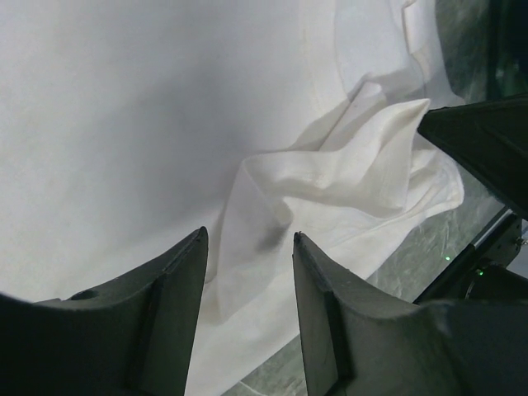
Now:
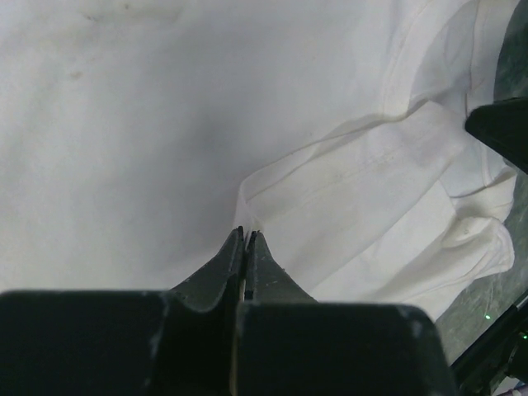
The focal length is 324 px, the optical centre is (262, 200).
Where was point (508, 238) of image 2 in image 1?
[455, 172]
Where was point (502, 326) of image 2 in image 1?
[459, 265]
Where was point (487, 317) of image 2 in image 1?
[447, 258]
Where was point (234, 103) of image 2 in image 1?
[115, 17]
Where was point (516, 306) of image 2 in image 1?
[474, 245]
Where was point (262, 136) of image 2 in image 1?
[158, 59]
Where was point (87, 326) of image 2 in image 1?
on the gripper
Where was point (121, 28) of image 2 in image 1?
out of view
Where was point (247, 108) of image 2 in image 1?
[133, 24]
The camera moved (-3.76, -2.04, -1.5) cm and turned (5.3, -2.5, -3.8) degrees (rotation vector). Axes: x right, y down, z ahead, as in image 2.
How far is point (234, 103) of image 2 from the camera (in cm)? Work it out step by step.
Same point in image 1: (115, 17)
Lens distortion: small
With the camera's turn undone = (115, 17) rotated by (-5.3, 2.5, 3.8) degrees = (149, 49)
Shift in x = 149 - 234 = -85 px
Pixels from centre = 149 - 262 = -113 px
Depth = (focal length * move right - pixels from centre * move ahead) / shift = (324 * (-3.76) - (-113) * (-1.5)) / (-85) = (-1218.24 - 169.5) / (-85) = -1387.74 / (-85) = 16.3 cm
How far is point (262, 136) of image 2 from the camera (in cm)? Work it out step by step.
Same point in image 1: (158, 59)
Lens distortion: small
With the camera's turn undone = (158, 59) rotated by (-5.3, 2.5, 3.8) degrees = (185, 89)
Shift in x = 185 - 262 = -77 px
Pixels from centre = 185 - 262 = -77 px
Depth = (focal length * move right - pixels from centre * move ahead) / shift = (324 * (-3.76) - (-77) * (-1.5)) / (-77) = (-1218.24 - 115.5) / (-77) = -1333.74 / (-77) = 17.3 cm
